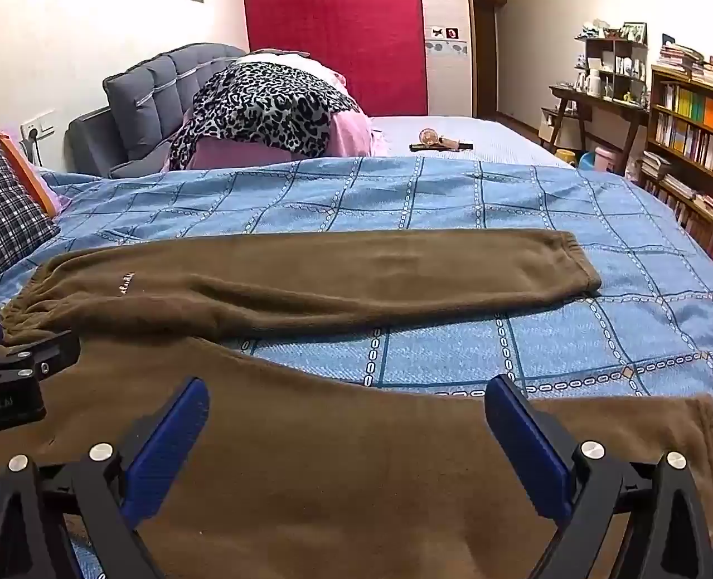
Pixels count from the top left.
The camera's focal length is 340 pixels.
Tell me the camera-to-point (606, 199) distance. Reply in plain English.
It's 0.562 metres away.
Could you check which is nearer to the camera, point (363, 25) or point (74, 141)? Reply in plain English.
Point (74, 141), I think.
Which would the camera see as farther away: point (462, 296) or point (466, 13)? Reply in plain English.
Point (466, 13) is the more distant one.
